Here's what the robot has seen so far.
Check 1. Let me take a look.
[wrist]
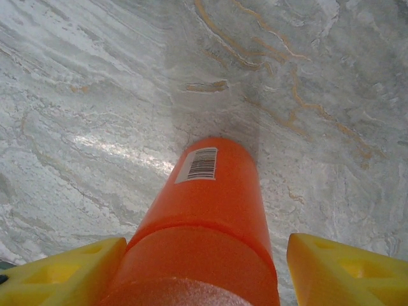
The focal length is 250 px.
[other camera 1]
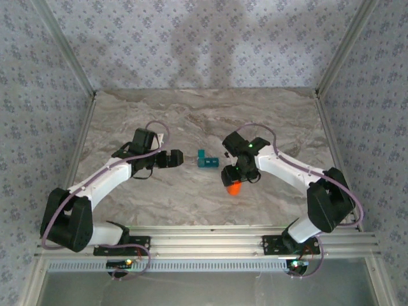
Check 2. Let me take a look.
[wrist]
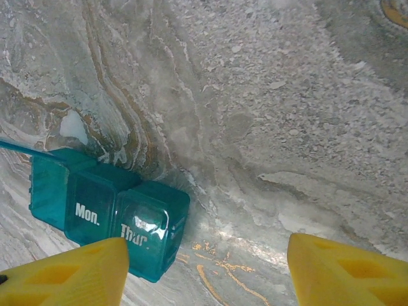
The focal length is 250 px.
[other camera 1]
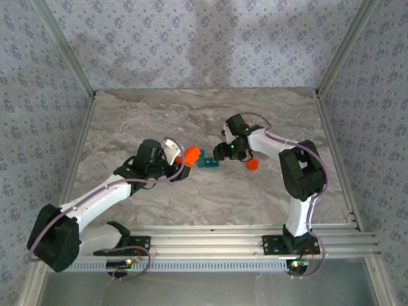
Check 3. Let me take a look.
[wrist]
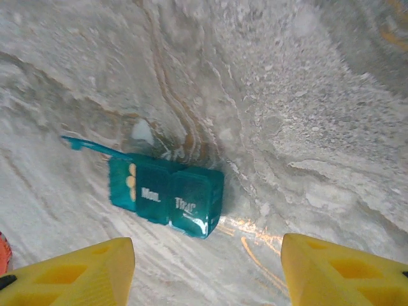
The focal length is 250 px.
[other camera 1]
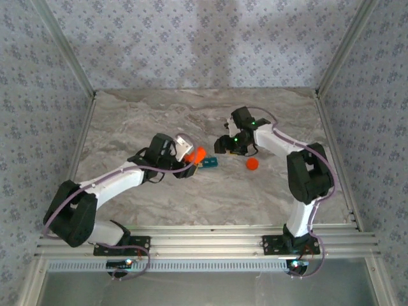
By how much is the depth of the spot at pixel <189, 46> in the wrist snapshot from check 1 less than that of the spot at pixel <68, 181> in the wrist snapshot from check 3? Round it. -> 11cm
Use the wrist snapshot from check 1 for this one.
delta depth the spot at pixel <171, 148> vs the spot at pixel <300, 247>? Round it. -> ~8cm
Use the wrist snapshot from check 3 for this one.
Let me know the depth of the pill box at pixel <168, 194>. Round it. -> ~16cm
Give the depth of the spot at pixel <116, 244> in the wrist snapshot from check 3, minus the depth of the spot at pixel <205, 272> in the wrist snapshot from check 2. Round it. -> -5cm
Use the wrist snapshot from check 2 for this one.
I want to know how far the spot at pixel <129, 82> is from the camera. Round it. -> ~13cm
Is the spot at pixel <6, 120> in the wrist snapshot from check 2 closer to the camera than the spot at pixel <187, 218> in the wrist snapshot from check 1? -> No
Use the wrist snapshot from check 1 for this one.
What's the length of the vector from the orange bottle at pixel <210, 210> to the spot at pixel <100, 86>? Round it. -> ~12cm
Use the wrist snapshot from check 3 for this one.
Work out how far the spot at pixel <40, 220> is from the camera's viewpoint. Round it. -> ~29cm
